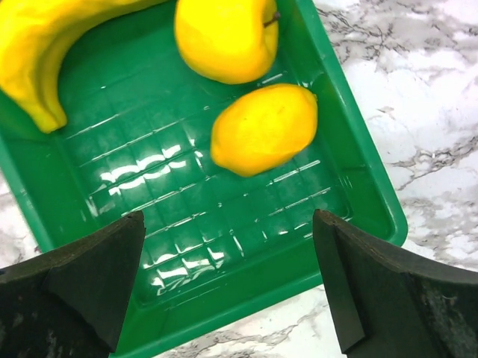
the green tray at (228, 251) from gripper fingertips (m)	0.125
the banana from gripper fingertips (m)	0.184
the yellow lemon at (269, 124) from gripper fingertips (m)	0.079
